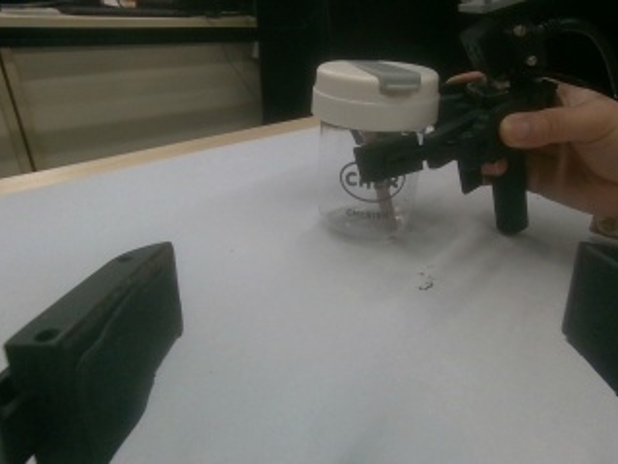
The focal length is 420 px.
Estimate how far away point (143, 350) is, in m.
0.075
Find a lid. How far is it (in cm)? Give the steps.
Pixel: (375, 95)
Endpoints: (314, 93), (437, 99)
Span in pixels = √((437 - 314)² + (99 - 93)²) = 123 px
Actual span ≈ 7.6 cm
Depth = focal length · actual span / span in pixels = 420 · 7.6 / 123 = 26.0 cm
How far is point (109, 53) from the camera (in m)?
1.371
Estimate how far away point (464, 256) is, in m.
0.296
